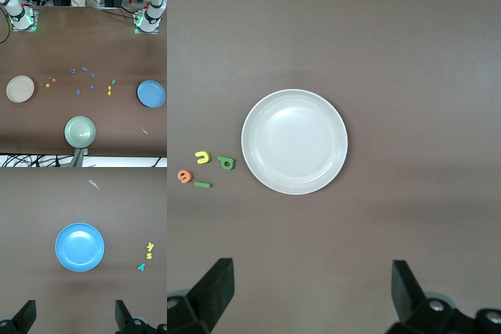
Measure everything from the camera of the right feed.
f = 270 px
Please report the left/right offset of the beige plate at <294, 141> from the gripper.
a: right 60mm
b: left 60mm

b

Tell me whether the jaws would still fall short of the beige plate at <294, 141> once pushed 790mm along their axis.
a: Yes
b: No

b

